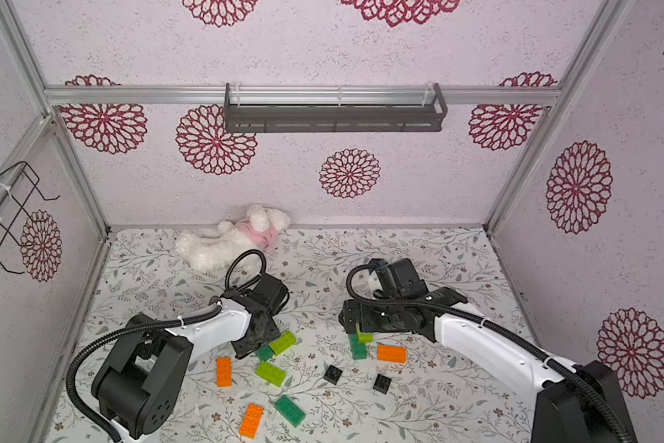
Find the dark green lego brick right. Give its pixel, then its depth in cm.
(359, 348), 96.7 cm
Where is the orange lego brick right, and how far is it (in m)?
(387, 353), 0.959 m
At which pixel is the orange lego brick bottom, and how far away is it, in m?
(249, 426), 0.851 m
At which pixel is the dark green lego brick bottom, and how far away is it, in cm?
(289, 411), 87.1 cm
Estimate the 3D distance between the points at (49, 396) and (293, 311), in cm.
60.4
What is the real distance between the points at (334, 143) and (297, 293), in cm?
40.2
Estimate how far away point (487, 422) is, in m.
0.872
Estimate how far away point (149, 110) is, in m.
0.993
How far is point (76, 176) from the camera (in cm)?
109.8
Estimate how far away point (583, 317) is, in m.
0.921
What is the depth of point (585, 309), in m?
0.916
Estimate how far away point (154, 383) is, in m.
0.503
